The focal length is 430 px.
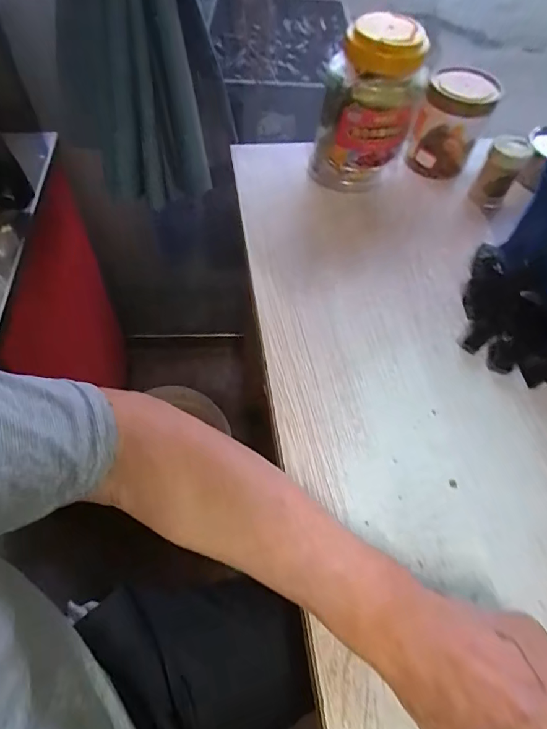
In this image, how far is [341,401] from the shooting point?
1.333ft

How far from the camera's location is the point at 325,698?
0.287 meters

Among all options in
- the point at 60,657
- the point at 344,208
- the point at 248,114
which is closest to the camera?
the point at 60,657

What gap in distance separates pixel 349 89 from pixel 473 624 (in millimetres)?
499

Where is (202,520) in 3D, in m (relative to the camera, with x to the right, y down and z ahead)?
(-0.047, 0.103, 0.287)

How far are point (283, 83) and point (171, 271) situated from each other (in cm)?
51.6

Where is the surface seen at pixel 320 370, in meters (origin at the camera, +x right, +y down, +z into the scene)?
(0.044, 0.006, 0.420)

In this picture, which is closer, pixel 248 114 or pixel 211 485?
pixel 211 485

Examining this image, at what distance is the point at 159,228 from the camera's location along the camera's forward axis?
0.898 meters

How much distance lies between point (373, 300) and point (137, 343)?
0.908m

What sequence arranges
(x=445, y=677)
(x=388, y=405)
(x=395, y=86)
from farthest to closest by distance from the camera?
(x=395, y=86)
(x=388, y=405)
(x=445, y=677)

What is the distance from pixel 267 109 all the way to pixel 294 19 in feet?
1.683

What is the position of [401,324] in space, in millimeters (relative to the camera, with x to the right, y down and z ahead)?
(132, -41, 455)

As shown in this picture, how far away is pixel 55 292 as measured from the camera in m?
1.055

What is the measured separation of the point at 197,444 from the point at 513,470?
0.888ft

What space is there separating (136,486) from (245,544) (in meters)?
0.084

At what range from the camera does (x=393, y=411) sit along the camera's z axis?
1.327ft

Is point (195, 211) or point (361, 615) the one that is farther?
point (195, 211)

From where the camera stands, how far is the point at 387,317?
457 mm

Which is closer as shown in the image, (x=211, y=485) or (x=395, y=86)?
(x=211, y=485)

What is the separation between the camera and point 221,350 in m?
1.246

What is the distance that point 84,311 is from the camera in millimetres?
1119

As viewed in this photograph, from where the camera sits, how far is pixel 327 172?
0.555m
